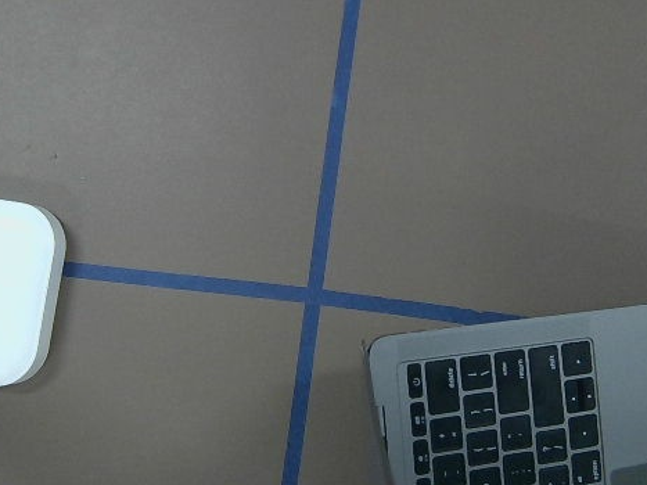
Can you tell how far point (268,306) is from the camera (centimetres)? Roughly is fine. That's 41 centimetres.
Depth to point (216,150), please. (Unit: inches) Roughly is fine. Depth: 17 inches.
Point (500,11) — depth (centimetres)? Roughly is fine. 41 centimetres or so.
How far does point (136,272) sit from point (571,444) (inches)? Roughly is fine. 11 inches
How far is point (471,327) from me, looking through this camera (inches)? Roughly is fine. It's about 14 inches away.
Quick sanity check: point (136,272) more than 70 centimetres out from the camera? no
